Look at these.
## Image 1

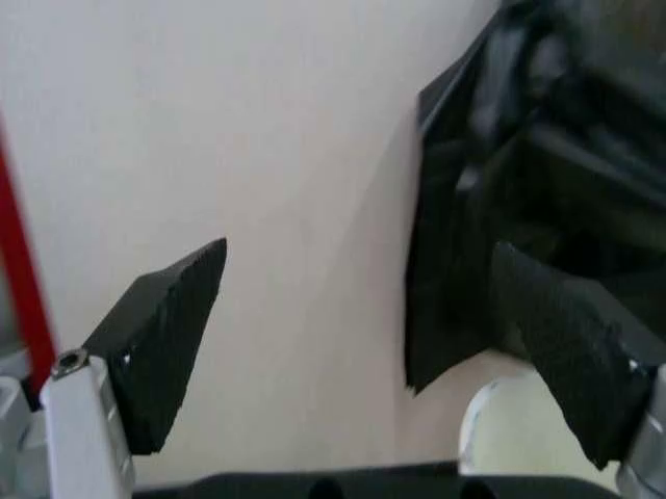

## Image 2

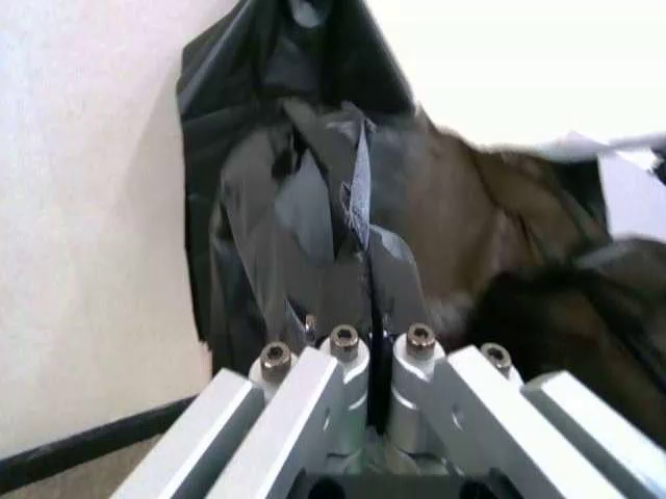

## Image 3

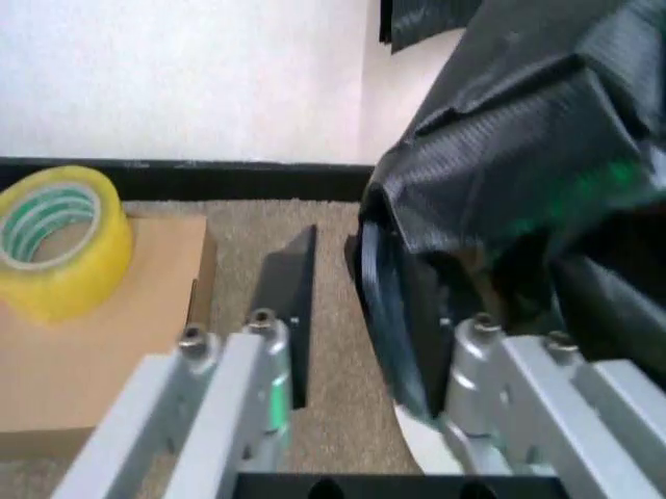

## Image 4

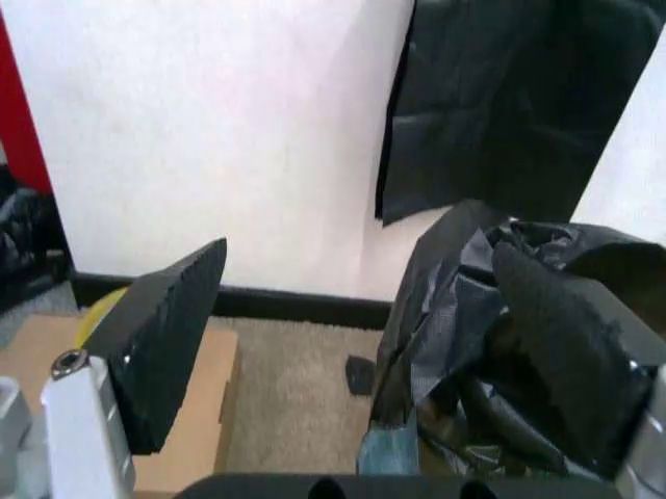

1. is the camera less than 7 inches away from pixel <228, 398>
No.
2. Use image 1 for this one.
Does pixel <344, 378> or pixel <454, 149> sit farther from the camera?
Pixel <344, 378>.
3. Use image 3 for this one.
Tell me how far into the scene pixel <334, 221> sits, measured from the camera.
19.3 inches.
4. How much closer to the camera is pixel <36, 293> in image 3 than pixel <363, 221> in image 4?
9.6 inches.
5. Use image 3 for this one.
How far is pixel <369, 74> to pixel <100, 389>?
14.5 inches.
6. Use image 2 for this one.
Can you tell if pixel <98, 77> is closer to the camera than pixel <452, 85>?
Yes.
